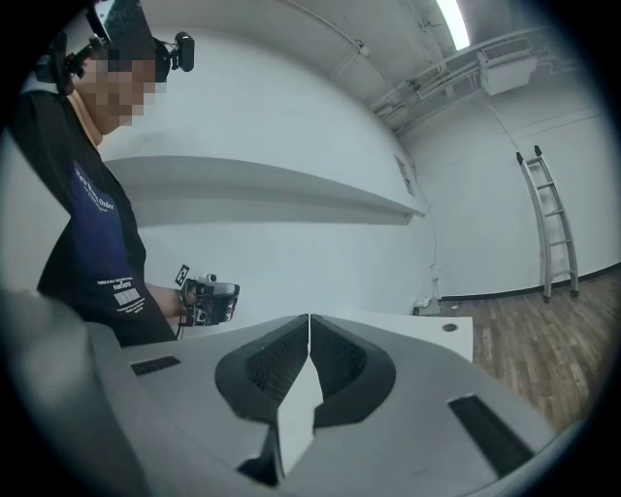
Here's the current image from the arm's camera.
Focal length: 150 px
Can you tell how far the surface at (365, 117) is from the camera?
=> Approximately 1.373 m.
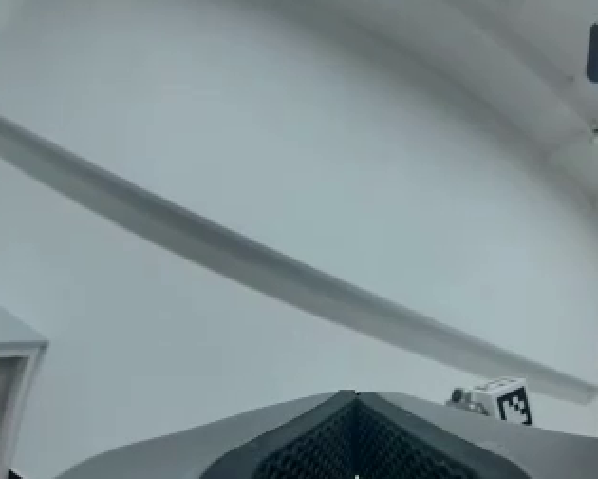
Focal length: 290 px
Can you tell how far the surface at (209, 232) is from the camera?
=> Approximately 1.387 m.
